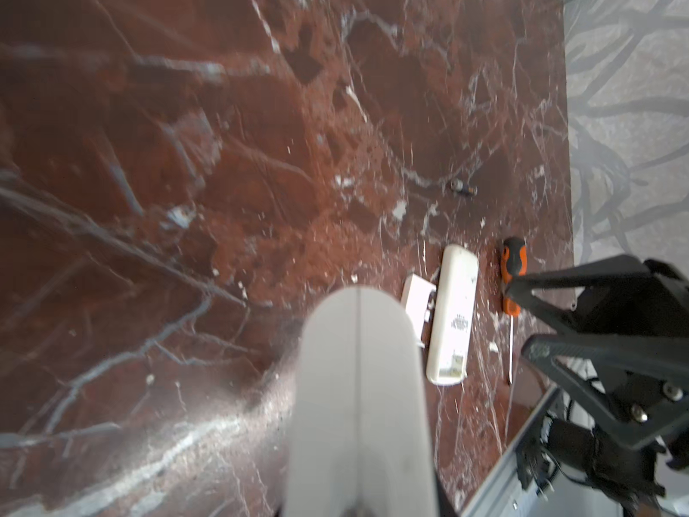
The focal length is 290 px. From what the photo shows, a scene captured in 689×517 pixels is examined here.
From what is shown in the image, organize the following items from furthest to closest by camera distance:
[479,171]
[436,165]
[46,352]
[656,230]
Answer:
1. [656,230]
2. [479,171]
3. [436,165]
4. [46,352]

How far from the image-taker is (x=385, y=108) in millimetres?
254

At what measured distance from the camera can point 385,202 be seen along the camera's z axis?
0.254 metres

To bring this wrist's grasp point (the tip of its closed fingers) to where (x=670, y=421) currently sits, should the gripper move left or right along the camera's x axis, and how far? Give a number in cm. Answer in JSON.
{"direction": "right", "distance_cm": 15.2}

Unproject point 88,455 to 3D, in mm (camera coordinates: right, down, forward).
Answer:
(-115, 84, 143)

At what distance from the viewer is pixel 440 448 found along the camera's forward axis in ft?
1.003

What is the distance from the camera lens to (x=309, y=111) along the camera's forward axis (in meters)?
0.210

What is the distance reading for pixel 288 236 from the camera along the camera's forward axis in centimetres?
20.1

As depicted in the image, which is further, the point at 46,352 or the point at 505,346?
the point at 505,346

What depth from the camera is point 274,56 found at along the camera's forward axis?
194 millimetres

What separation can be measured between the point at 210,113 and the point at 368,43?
0.150 meters

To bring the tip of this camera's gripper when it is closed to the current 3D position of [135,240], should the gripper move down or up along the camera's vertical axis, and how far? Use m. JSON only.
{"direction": "up", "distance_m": 0.059}

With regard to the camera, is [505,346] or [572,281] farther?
[505,346]

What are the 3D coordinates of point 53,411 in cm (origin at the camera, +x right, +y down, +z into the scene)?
(-12.4, 6.1, 13.7)

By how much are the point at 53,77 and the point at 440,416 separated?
0.368 meters

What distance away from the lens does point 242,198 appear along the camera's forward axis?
0.599 ft

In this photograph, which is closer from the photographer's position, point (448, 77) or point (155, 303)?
point (155, 303)

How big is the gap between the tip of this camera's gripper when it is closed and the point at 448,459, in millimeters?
291

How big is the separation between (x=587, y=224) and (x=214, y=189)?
0.777 meters

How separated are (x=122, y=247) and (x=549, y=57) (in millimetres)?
697

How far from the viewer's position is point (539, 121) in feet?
1.567

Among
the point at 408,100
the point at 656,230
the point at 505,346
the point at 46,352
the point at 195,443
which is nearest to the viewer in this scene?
the point at 46,352

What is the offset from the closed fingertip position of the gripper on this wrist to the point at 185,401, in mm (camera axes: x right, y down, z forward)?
(-93, 22, 72)

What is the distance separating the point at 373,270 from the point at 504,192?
27.2 cm

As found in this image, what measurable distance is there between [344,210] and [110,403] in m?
0.169

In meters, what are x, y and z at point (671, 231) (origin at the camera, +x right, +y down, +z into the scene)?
(0.648, -0.051, 0.517)

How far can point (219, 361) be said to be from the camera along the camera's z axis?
17.6 centimetres
